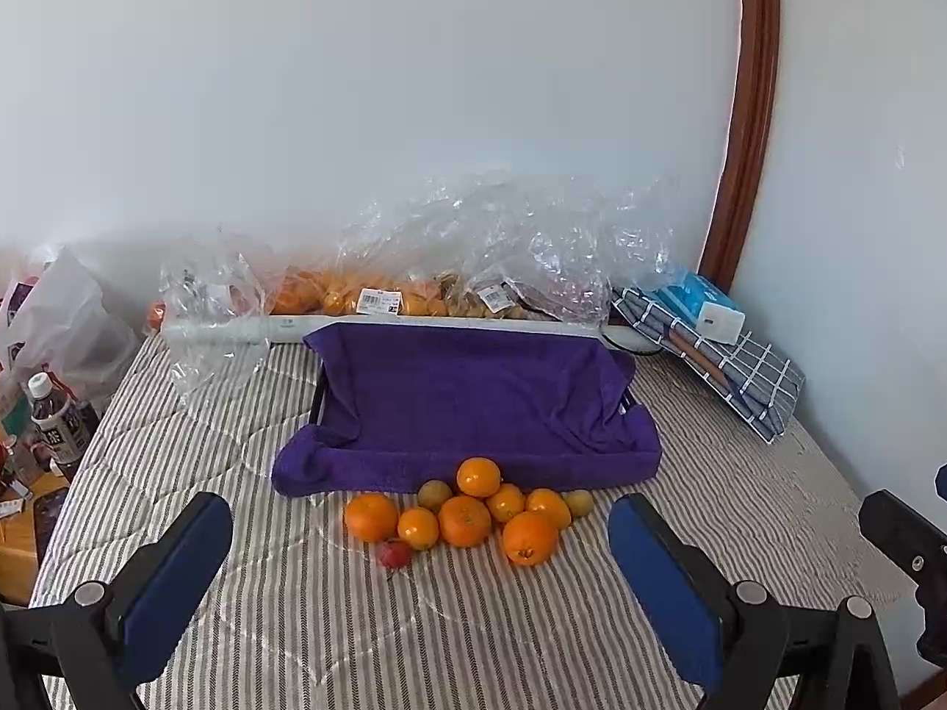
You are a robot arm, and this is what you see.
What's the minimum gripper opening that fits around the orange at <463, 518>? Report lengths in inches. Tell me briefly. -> Measured across, the orange at <463, 518> comes to 1.6 inches.
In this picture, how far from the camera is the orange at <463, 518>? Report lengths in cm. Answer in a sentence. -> Seen from the camera, the orange at <463, 518> lies at a depth of 32.2 centimeters.
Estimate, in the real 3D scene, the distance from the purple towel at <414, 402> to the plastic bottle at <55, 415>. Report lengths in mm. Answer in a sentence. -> The Euclidean distance from the purple towel at <414, 402> to the plastic bottle at <55, 415> measures 426 millimeters.
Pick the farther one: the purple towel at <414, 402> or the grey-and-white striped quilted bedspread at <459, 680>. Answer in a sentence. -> Between the purple towel at <414, 402> and the grey-and-white striped quilted bedspread at <459, 680>, the object deeper in the scene is the purple towel.
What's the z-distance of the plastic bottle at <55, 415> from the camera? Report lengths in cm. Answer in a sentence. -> From the viewpoint of this photo, the plastic bottle at <55, 415> is 39.4 centimeters away.
